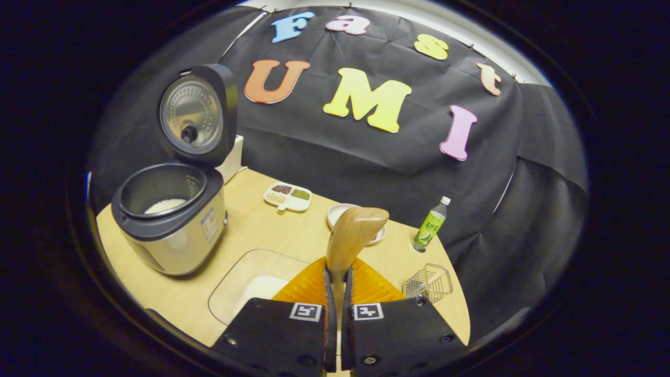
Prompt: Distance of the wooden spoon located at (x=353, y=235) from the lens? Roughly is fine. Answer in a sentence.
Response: The distance between the camera and the wooden spoon located at (x=353, y=235) comes out to 10 centimeters.

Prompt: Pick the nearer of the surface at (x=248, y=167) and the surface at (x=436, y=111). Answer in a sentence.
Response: Between the surface at (x=248, y=167) and the surface at (x=436, y=111), the one closer to the camera is the surface at (x=436, y=111).

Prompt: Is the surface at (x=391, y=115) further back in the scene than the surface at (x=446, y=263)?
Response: Yes

